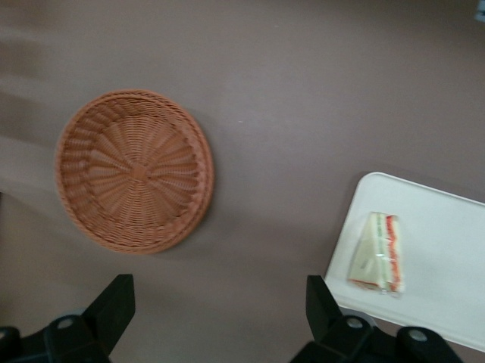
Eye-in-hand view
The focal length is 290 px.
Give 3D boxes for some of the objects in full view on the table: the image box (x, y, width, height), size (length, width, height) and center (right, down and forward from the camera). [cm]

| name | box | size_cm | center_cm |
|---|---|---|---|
| round wicker basket | [55, 90, 159, 164] | [28.1, 28.1, 5.7] | [-19.1, -1.5, 54.5] |

